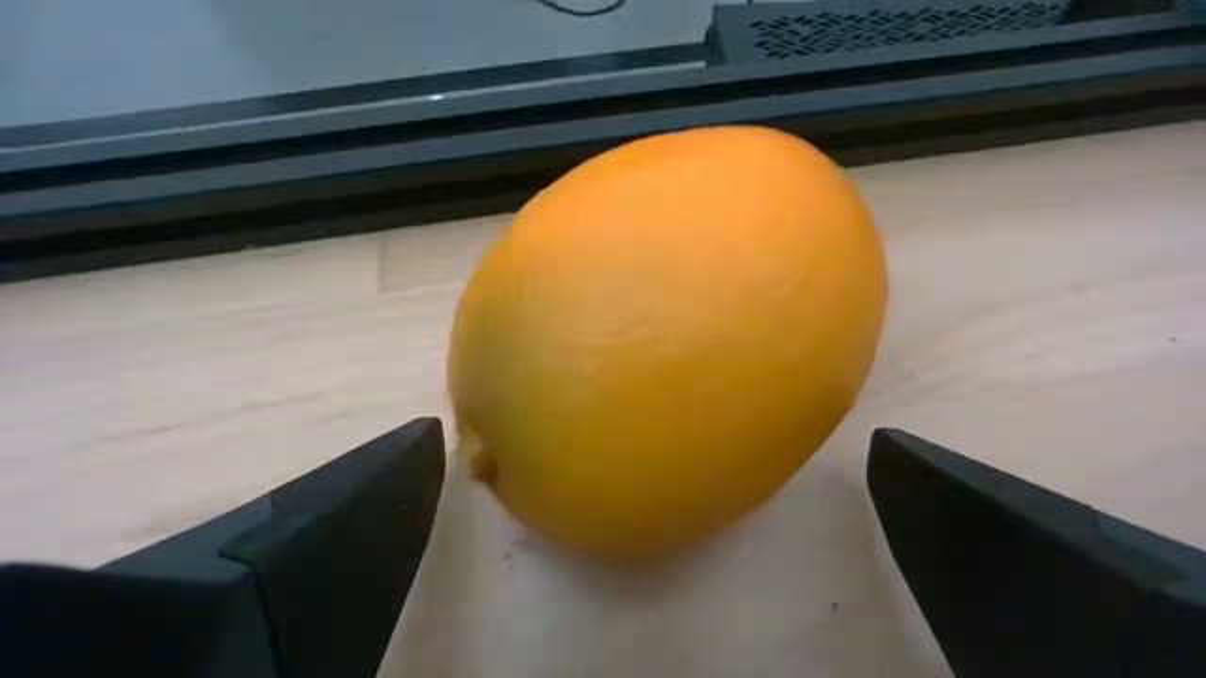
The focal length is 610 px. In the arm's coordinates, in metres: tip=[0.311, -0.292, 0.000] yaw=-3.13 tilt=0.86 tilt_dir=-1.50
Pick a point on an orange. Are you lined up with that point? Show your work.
Orange: at (671, 338)
Where the gripper would land if lowered vertically: (666, 445)
Gap right in the picture ≈ 0.001 m
Gap up in the picture ≈ 0.001 m
Picture right, in the arm's axes = (cos(yaw), sin(yaw)) = (cos(-3.13), sin(-3.13)) = (-1.000, -0.012)
Picture up, in the arm's axes = (-sin(yaw), cos(yaw)) = (0.012, -1.000)
Move = gap right × picture right + gap up × picture up = 0.001 × (-1.000, -0.012) + 0.001 × (0.012, -1.000) = (-0.001, -0.001) m
New position = tip + move = (0.311, -0.292) + (-0.001, -0.001) = (0.310, -0.293) m
Length of the move = √((-0.001)² + (-0.001)²) = 0.001 m
Lined up (within 0.02 m)? 0.001 < 0.02, so yes
